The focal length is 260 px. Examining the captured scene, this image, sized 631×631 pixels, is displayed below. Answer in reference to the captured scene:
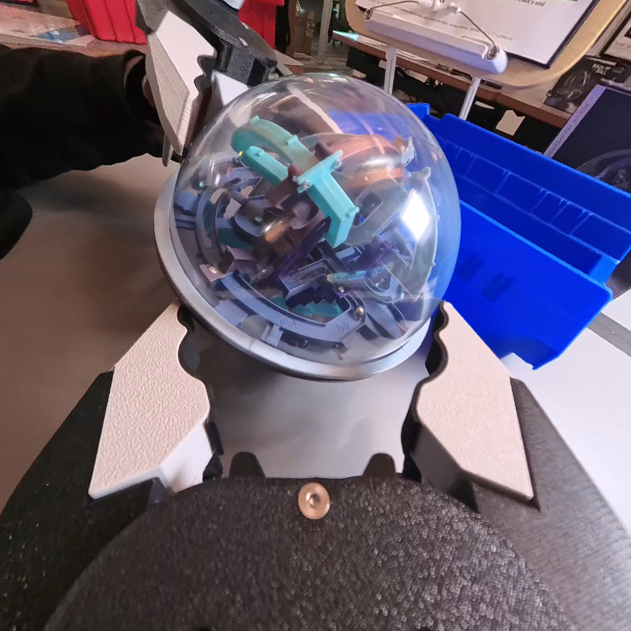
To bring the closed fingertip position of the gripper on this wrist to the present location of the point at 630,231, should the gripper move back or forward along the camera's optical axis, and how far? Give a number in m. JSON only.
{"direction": "forward", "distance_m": 0.111}

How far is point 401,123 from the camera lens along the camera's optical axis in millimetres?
108

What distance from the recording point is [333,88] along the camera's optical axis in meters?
0.109

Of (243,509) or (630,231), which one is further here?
(630,231)

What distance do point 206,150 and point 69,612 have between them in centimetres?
12.9

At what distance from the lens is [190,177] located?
10.7 cm

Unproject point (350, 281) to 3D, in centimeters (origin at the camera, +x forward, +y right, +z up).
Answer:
(10.3, 1.4, 1.3)

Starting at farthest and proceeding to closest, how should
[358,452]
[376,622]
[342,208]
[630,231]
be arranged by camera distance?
[630,231], [358,452], [342,208], [376,622]

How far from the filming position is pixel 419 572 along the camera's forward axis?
41 mm

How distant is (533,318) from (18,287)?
37.7 cm

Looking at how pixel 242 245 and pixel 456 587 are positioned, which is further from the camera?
pixel 242 245

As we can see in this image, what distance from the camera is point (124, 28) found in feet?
1.681

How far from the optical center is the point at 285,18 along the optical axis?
105.86 inches

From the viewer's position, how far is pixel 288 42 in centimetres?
275.3

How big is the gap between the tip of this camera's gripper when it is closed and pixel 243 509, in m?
0.116

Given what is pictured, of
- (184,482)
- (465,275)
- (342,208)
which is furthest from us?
(465,275)

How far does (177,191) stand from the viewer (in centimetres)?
10.8

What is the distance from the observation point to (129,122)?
0.222 m

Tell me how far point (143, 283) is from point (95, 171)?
8.08 inches

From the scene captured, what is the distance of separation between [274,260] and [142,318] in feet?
0.507

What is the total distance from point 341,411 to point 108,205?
31.1 cm

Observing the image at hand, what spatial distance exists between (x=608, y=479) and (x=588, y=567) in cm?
22.1

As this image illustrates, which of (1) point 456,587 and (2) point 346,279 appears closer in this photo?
(1) point 456,587

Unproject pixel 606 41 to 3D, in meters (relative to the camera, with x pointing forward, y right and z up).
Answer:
(1.553, 1.709, 1.609)

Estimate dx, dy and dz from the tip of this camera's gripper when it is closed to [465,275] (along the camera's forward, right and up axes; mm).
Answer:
(56, 118, 17)

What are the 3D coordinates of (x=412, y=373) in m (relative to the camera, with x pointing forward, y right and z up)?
(0.211, 0.077, -0.046)

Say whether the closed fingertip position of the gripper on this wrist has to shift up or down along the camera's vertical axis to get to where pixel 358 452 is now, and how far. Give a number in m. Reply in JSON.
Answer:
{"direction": "down", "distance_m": 0.102}
